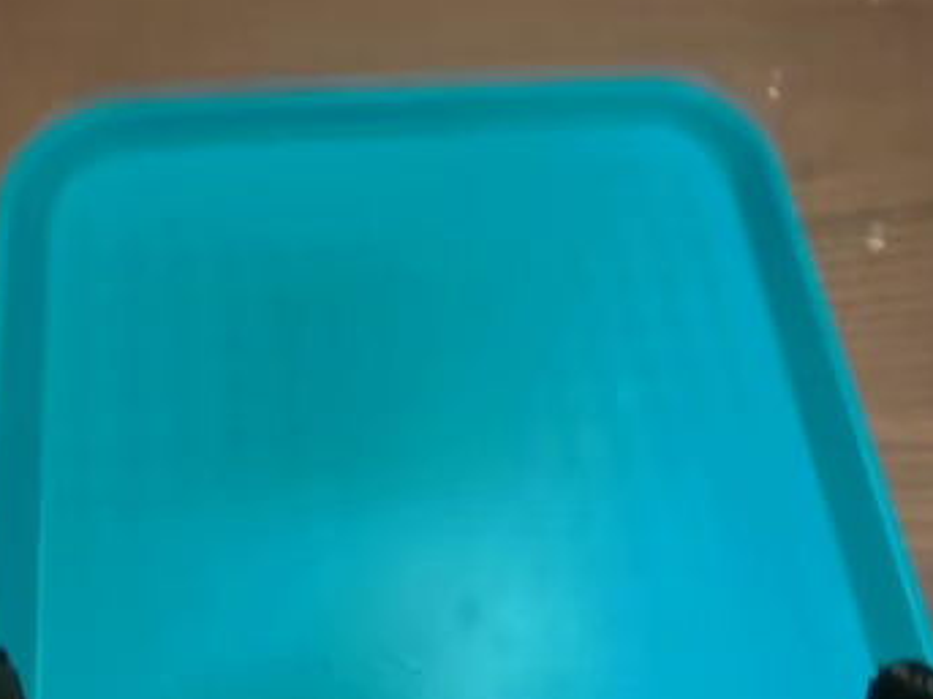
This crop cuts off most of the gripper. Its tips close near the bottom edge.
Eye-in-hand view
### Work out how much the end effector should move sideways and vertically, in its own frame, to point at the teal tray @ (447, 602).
Right by 0.001 m, down by 0.122 m

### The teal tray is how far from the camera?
0.294 m

